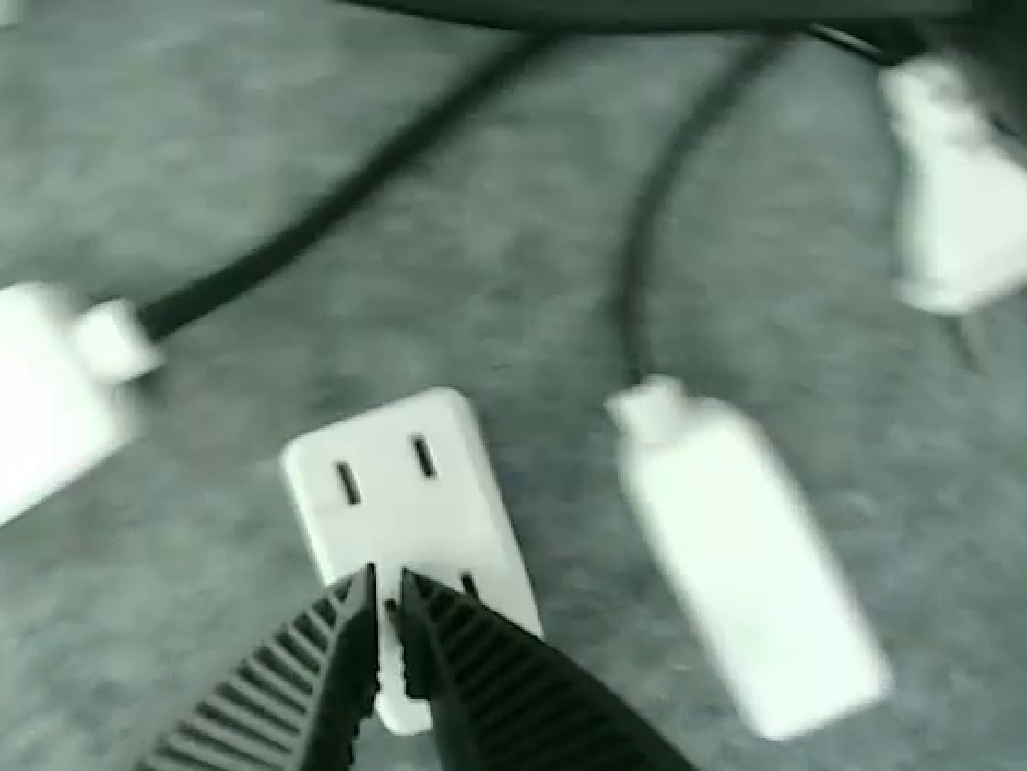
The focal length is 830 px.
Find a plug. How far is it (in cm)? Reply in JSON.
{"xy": [738, 545], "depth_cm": 12.1}
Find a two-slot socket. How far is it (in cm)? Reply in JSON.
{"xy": [423, 452], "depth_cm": 12.6}
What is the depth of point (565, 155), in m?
0.142
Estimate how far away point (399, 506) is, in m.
0.126
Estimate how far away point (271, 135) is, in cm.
13.8
